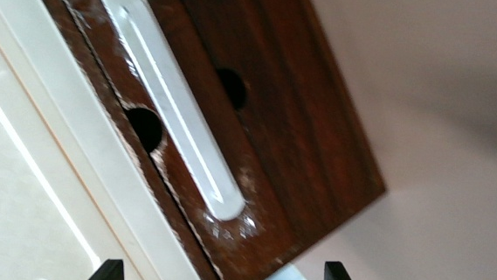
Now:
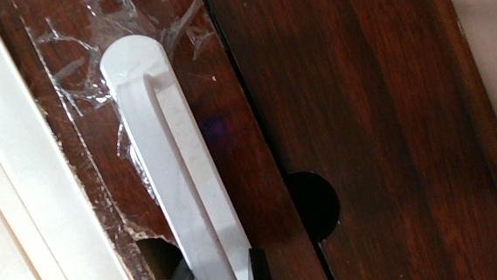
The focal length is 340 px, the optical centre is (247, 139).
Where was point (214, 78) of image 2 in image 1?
[171, 8]
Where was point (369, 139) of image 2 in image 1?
[262, 50]
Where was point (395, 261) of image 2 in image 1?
[282, 124]
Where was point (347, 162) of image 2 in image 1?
[251, 63]
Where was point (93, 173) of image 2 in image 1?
[95, 67]
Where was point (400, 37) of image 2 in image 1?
out of view
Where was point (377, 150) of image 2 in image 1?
[267, 57]
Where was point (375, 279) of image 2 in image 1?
[271, 136]
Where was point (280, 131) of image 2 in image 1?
[212, 43]
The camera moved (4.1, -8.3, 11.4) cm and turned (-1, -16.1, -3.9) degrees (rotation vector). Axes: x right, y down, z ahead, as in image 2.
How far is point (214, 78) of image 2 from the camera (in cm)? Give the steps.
In image 1: (171, 8)
Lens distortion: small
Corrected for the turn = (171, 8) rotated by (1, 16.1, 3.9) degrees = (277, 2)
Shift in y = 2 - 78 = -76 px
Pixels from centre = 2 - 139 = -137 px
Depth = (focal length * move down - pixels from centre * move ahead) / shift = (340 * (-8.3) - (-137) * 11.4) / (-76) = (-2822 - (-1561.8)) / (-76) = -1260.2 / (-76) = 16.6 cm
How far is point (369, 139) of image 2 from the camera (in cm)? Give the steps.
In image 1: (262, 50)
Lens distortion: small
Corrected for the turn = (262, 50) rotated by (1, 16.1, 3.9) degrees = (369, 43)
Shift in y = 43 - 139 = -96 px
Pixels from centre = 43 - 139 = -96 px
Depth = (focal length * move down - pixels from centre * move ahead) / shift = (340 * (-8.3) - (-96) * 11.4) / (-96) = (-2822 - (-1094.4)) / (-96) = -1727.6 / (-96) = 18.0 cm
